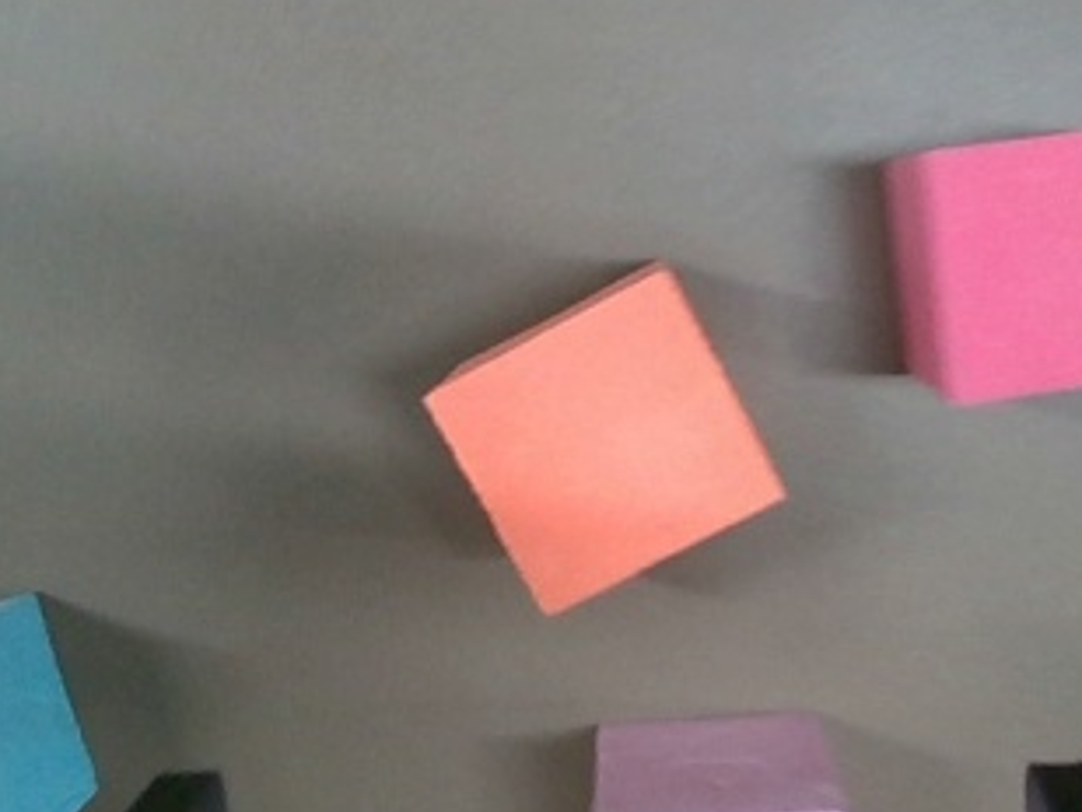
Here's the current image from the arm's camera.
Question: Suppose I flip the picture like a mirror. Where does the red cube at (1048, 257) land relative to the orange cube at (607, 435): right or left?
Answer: left

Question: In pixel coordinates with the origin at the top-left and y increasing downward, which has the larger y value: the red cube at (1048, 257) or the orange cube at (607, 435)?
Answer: the orange cube

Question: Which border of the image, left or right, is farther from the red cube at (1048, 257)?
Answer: left

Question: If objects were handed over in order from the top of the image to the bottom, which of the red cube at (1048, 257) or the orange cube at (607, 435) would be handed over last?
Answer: the orange cube

